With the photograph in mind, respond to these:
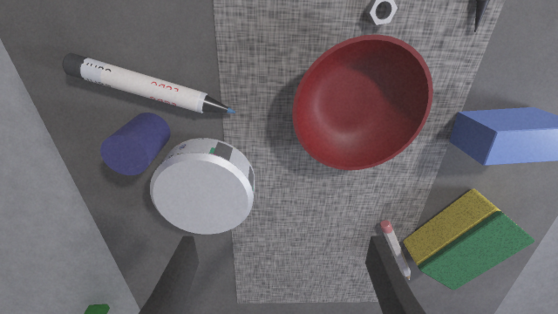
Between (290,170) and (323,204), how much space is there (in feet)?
0.179

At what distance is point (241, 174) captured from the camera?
0.668ft

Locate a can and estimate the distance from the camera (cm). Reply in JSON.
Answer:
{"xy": [203, 186], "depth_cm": 20.5}

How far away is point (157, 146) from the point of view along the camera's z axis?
0.194 meters

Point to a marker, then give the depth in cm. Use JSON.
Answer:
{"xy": [140, 85], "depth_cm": 18.4}

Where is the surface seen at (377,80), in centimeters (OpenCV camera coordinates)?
(7.6, -5.9, 19.9)

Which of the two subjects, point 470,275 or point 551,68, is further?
point 470,275

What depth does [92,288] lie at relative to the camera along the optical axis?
140.0 centimetres

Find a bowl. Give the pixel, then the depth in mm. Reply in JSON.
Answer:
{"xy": [363, 102], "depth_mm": 207}

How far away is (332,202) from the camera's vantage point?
26.2cm

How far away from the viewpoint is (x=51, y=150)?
991 mm

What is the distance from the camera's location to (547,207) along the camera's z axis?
0.276m

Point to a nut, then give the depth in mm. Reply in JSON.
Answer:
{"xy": [388, 14], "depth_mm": 176}

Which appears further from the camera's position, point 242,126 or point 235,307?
point 235,307

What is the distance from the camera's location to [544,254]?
1382mm

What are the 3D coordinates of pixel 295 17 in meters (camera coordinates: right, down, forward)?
(0.011, -0.098, 0.180)

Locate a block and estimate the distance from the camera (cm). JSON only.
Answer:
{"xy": [506, 135], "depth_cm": 18.2}

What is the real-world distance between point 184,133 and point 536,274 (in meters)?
2.109

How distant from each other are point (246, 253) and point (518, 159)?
26.4 centimetres

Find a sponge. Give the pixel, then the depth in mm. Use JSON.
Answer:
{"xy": [466, 241], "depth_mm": 238}

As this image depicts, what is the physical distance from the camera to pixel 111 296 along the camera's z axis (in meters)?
1.441

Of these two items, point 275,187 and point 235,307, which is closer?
point 275,187

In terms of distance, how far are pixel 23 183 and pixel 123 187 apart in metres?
1.222
